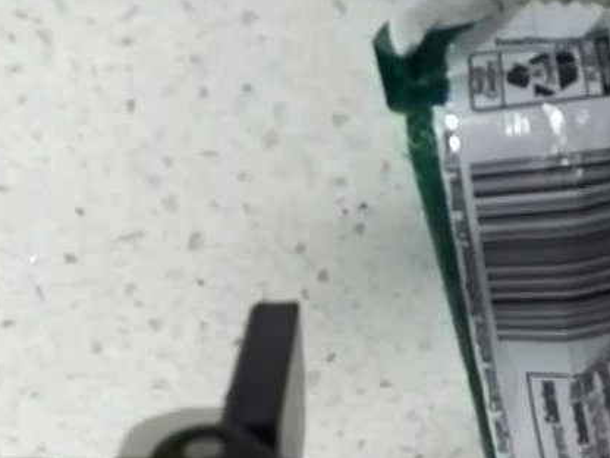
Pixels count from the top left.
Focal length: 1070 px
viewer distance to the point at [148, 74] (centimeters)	18.9
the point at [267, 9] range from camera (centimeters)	18.2
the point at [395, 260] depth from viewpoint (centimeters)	20.1
